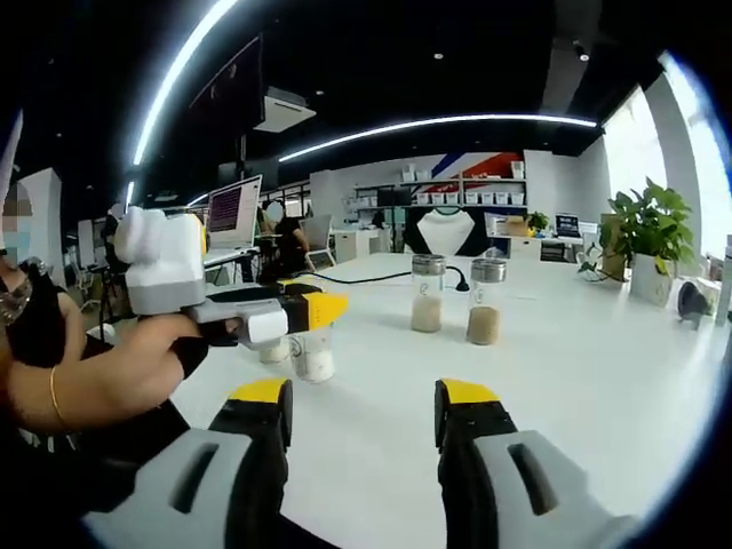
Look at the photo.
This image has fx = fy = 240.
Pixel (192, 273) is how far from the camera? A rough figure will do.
Approx. 13 cm.
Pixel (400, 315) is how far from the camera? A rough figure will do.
Approx. 46 cm.
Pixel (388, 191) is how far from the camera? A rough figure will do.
Approx. 386 cm.
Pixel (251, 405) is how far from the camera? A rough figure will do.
Approx. 7 cm.
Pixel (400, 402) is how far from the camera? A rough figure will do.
Approx. 22 cm.
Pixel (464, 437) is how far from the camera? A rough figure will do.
Approx. 6 cm.
